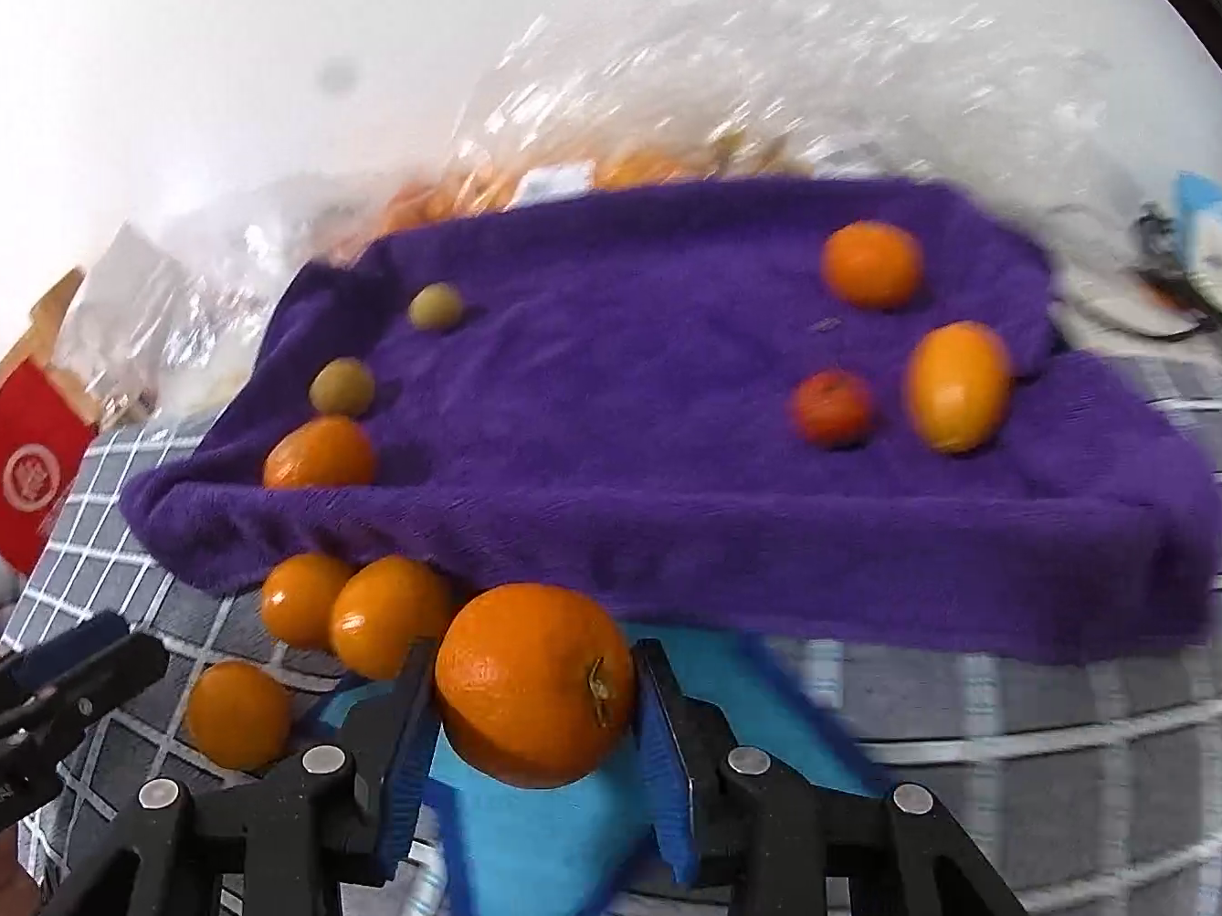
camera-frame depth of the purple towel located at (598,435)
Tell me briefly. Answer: 18.6 cm or so.
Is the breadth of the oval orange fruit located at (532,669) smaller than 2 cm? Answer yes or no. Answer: No
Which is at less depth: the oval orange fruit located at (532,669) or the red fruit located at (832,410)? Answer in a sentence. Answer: I'd say the oval orange fruit.
